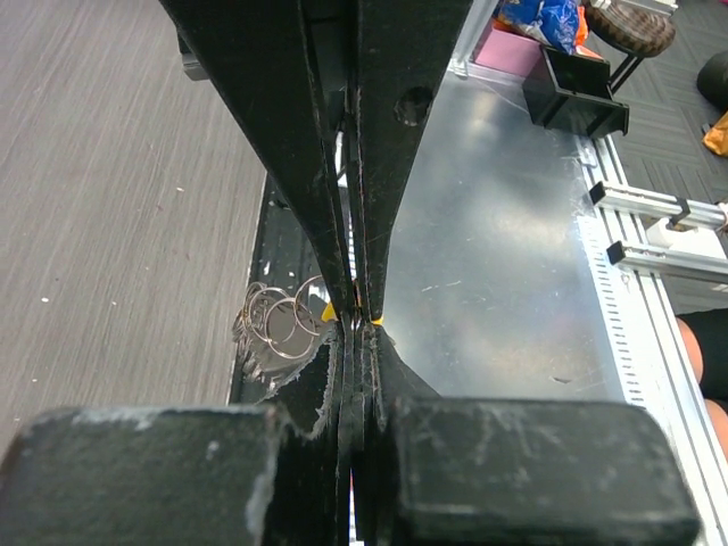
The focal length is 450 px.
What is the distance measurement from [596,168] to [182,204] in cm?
65.9

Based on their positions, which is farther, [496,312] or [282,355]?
[496,312]

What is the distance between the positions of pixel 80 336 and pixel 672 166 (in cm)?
274.3

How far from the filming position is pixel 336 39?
86mm

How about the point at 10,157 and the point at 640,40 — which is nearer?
the point at 10,157

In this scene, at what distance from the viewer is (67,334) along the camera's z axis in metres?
0.423

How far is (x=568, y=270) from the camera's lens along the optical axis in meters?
0.626

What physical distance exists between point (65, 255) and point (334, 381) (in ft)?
1.574

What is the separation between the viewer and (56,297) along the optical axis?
0.437 meters

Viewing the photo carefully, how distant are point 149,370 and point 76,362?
0.212ft

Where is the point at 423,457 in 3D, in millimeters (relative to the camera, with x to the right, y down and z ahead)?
(4, 13, 32)

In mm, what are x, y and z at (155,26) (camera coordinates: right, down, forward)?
(-309, -366, 650)

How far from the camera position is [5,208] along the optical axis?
46.5cm

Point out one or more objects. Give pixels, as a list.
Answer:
- thin silvery wire keyring [274,328]
- yellow-headed metal key [328,311]

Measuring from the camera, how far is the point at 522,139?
740mm

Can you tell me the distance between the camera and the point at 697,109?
8.804 ft

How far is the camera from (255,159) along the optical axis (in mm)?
580

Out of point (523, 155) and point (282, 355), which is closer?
point (282, 355)
